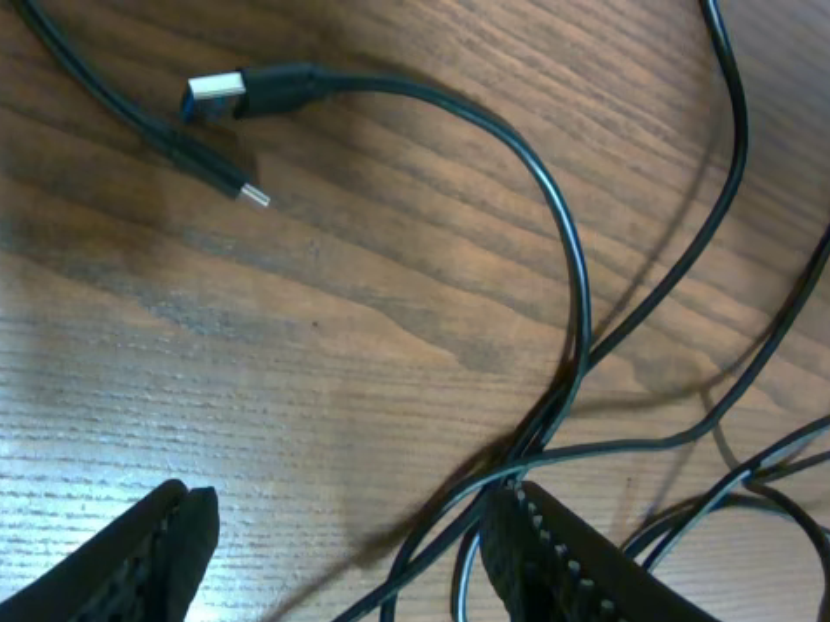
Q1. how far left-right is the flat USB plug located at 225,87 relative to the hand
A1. 2.7 cm to the left.

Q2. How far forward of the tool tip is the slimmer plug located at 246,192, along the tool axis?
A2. Around 7.1 cm.

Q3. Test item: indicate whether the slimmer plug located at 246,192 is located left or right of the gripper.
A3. Left.

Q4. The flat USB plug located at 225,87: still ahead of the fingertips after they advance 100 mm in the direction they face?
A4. No.

